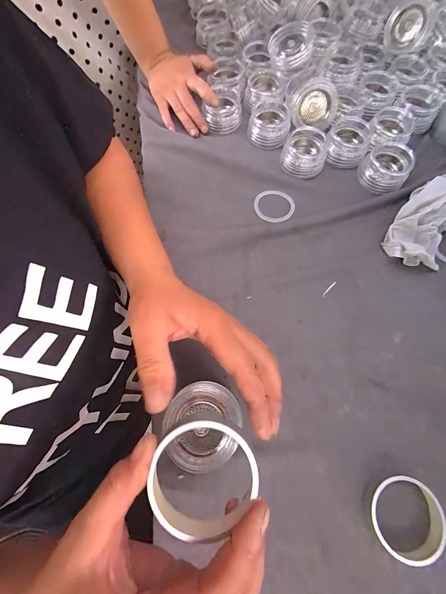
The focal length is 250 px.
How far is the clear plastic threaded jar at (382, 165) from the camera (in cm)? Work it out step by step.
Edge pixels: (357, 168), (413, 168)
Physical span ~ 7.7 cm
Span in pixels = 413 - 357 = 56 px
Distance = focal length * physical span / span in pixels = 250 * 7.7 / 56 = 34.4 cm
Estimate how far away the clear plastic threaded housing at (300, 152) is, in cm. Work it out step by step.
Edge pixels: (303, 126), (303, 179)
Physical span ~ 7.6 cm
Span in pixels = 179 - 126 = 53 px
Distance = focal length * physical span / span in pixels = 250 * 7.6 / 53 = 35.8 cm
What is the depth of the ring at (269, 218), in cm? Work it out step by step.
Edge pixels: (253, 206), (295, 206)
Physical span ~ 5.8 cm
Span in pixels = 295 - 253 = 42 px
Distance = focal length * physical span / span in pixels = 250 * 5.8 / 42 = 34.5 cm
